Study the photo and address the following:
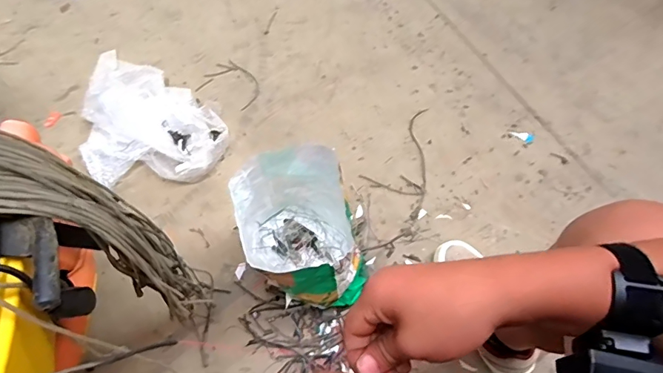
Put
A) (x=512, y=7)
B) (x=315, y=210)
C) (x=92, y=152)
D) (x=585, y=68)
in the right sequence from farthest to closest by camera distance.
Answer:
1. (x=512, y=7)
2. (x=585, y=68)
3. (x=92, y=152)
4. (x=315, y=210)

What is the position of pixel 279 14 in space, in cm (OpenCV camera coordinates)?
(-15.8, -50.4, 134.0)

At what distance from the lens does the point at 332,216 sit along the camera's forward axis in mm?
907

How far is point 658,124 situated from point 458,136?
0.485m

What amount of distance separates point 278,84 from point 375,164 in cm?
36.9

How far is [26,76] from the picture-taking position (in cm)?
120.2

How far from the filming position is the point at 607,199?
976mm

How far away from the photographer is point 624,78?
1.233 m

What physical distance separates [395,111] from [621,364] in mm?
884

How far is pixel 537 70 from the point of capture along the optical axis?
1.186m

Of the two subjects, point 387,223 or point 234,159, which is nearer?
point 387,223

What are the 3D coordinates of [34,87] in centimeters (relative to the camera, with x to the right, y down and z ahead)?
(-81.6, -26.8, 117.4)

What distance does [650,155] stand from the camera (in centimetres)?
104.7

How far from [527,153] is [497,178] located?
10.5 cm

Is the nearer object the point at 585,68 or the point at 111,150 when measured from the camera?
the point at 111,150

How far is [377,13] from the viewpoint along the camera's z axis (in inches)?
52.27

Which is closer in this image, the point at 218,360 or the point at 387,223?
the point at 218,360

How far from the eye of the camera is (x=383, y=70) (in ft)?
3.871

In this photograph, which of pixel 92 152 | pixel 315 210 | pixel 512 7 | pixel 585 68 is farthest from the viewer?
pixel 512 7

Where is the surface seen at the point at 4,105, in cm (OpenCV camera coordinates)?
(-86.0, -21.1, 111.5)

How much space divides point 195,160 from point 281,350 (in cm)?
47.7

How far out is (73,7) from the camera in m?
1.405

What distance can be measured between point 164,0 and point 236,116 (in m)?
0.565
